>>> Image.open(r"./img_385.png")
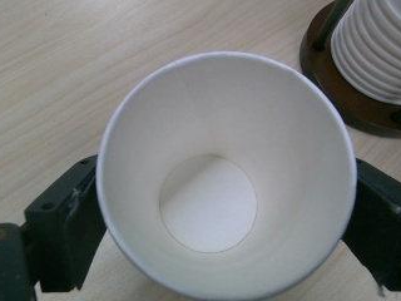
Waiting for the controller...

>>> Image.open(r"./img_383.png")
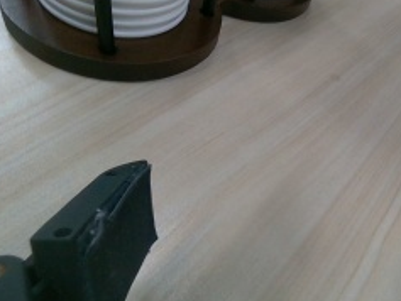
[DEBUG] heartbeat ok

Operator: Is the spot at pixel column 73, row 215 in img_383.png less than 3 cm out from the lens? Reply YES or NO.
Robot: NO
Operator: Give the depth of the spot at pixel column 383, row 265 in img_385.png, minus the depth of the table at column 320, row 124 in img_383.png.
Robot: -11.5 cm
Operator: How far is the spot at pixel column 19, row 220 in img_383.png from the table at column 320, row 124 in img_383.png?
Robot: approximately 13.7 cm
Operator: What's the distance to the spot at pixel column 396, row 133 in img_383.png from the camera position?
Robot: approximately 19.1 cm
